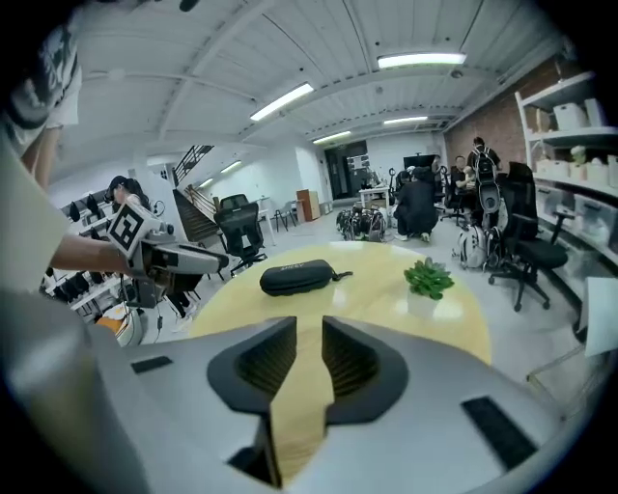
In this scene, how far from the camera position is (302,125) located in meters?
3.46

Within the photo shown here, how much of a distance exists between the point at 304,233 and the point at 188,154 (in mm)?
5982

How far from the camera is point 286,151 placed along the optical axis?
3.85 metres

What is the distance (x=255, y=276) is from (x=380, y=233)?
80.25 inches

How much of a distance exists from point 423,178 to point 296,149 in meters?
3.44

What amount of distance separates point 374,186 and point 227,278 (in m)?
3.46

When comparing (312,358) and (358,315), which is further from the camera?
(358,315)

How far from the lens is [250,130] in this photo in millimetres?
2870

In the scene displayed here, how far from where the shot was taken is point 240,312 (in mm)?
280

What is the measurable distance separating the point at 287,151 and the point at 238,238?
3.39m

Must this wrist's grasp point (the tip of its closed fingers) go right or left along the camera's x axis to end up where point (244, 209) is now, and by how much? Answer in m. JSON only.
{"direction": "left", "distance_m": 0.702}

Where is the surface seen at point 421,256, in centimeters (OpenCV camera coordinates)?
(30.7, 3.6, 33.5)

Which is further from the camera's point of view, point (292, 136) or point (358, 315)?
point (292, 136)

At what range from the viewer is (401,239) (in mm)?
1939

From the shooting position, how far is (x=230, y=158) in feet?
14.47

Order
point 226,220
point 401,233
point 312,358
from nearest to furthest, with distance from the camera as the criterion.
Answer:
1. point 312,358
2. point 226,220
3. point 401,233

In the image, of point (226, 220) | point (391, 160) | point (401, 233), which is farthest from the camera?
point (391, 160)

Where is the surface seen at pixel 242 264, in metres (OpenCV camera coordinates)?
(-0.951, 0.320, 2.021)

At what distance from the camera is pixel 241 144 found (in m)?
3.22

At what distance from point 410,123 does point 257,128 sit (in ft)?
14.73

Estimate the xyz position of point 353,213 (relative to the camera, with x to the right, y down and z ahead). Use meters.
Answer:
(0.795, -0.507, 2.423)

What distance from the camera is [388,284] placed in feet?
0.90

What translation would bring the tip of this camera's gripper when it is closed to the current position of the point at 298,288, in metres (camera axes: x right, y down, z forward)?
(-0.012, 0.045, 0.195)

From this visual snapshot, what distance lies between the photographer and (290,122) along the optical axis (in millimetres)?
3094

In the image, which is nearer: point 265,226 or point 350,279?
point 350,279

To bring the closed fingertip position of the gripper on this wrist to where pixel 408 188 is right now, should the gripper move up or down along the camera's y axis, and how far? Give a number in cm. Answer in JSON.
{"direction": "up", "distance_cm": 77.8}

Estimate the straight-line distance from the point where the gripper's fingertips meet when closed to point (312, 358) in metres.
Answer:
0.12
